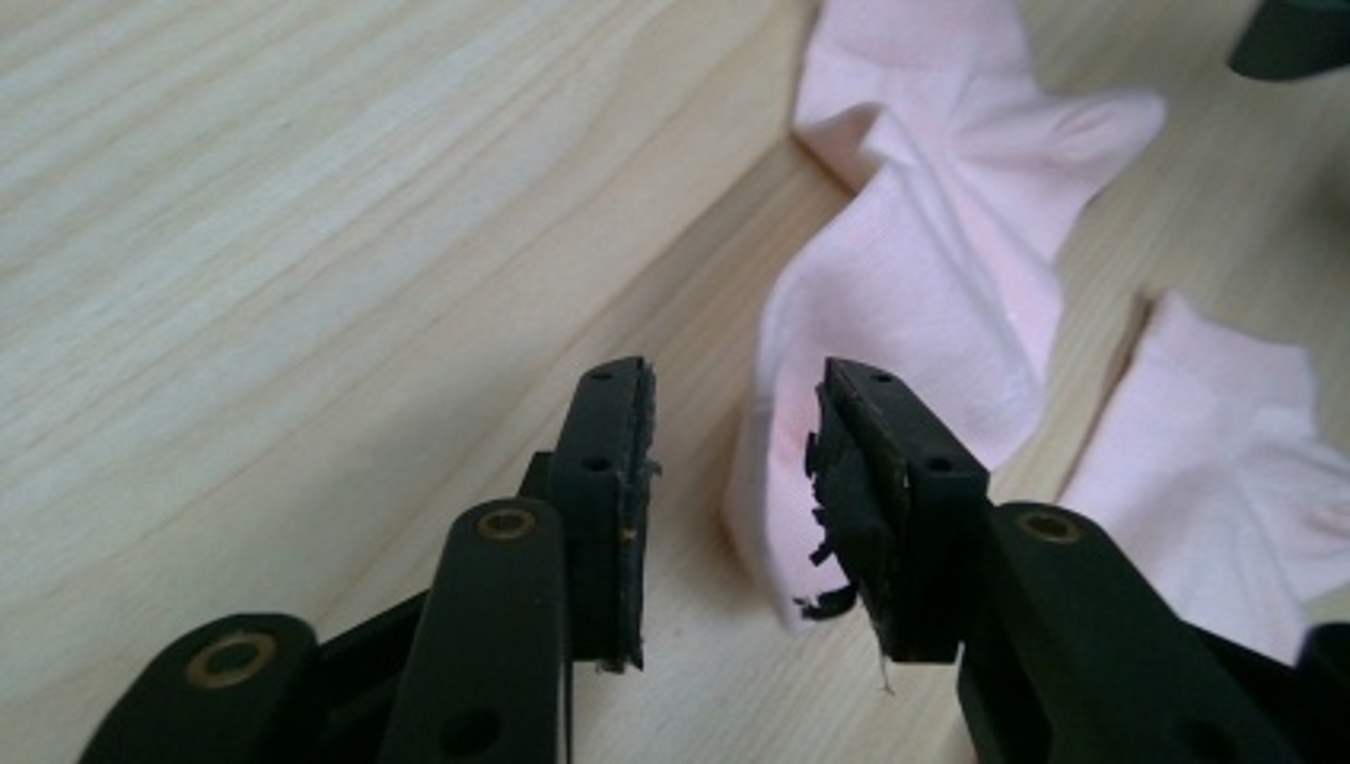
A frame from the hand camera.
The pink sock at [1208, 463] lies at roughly 7in from the camera.
